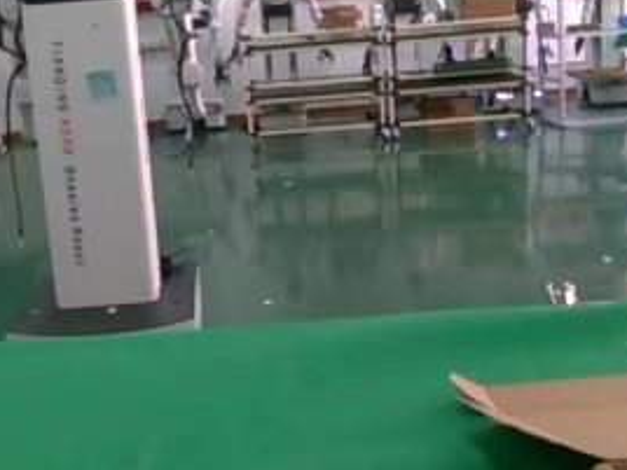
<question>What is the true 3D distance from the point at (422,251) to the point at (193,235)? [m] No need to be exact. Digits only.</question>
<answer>1.0</answer>
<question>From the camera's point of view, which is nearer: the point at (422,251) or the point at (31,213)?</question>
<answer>point at (422,251)</answer>
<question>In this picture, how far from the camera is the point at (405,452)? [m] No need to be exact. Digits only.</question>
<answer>0.6</answer>
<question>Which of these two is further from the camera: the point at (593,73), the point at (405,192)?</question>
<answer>point at (593,73)</answer>
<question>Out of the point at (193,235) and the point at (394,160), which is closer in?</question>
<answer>point at (193,235)</answer>
